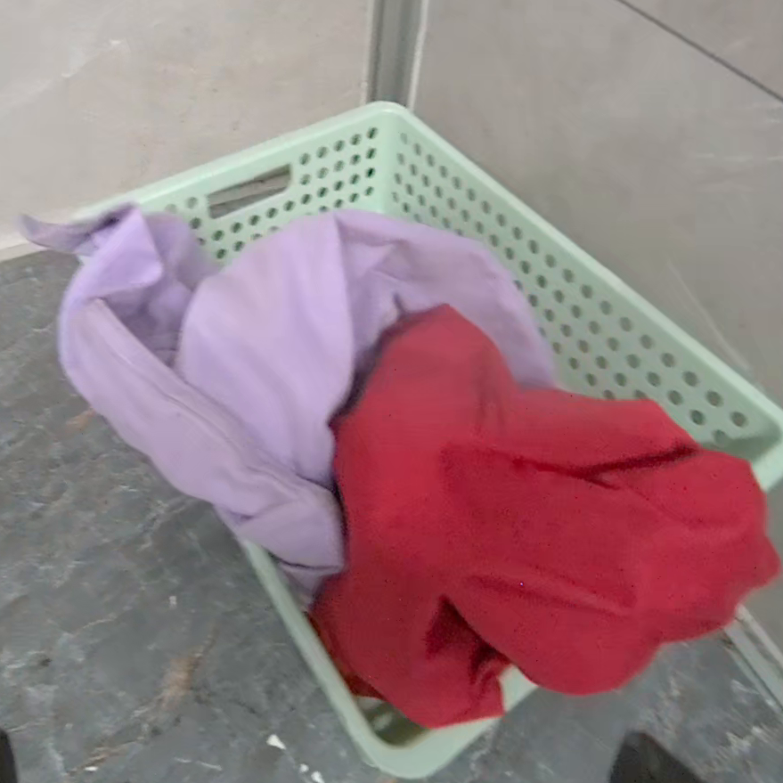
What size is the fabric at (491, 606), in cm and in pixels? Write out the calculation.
Real size: about 12.6 cm
Endpoints: (421, 723), (615, 400)
Size in the image = sqrt((615 - 421)^2 + (723 - 400)^2) = 377 px
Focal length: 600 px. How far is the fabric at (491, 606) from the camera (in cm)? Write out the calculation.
Distance from the camera = focal length * real size / size in the image = 600 * 12.6 / 377 = 20.1 cm
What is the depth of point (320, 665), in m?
0.23
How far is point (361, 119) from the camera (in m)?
0.43
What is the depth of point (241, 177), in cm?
40.1
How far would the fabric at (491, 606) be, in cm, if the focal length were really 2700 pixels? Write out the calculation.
Distance from the camera = focal length * real size / size in the image = 2700 * 12.6 / 377 = 90.2 cm
